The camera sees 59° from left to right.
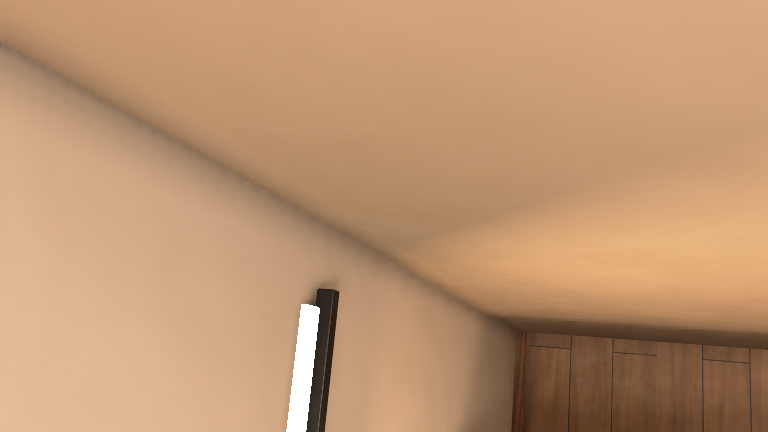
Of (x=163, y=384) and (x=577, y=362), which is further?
(x=577, y=362)

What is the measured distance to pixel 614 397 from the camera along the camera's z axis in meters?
2.12

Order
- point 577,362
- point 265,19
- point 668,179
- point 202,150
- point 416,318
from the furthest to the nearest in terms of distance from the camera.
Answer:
point 577,362 → point 416,318 → point 202,150 → point 668,179 → point 265,19

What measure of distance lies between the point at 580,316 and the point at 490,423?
0.45 metres

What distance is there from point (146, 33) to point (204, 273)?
0.24 m

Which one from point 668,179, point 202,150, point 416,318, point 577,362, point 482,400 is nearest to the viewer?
point 668,179

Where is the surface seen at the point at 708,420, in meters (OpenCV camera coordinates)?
(0.975, 0.614, 2.027)

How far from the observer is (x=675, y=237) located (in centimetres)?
63.6

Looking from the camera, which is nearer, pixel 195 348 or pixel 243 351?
pixel 195 348

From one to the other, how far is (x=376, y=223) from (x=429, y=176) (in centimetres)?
20.0

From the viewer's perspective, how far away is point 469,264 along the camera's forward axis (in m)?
0.91

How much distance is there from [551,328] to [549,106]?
167.7 cm

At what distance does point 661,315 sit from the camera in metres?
1.32

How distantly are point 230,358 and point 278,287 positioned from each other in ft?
0.32

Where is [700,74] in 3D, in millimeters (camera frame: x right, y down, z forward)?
(143, -64, 305)

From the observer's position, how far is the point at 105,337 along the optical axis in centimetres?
41.9

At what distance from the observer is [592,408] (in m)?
2.13

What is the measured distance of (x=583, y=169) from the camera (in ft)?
1.50

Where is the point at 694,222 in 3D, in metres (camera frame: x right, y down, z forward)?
(0.264, 0.006, 0.573)

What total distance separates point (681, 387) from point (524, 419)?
491 mm

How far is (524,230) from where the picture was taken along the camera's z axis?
2.191ft

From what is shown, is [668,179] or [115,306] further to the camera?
[668,179]

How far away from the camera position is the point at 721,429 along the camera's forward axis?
2011 millimetres
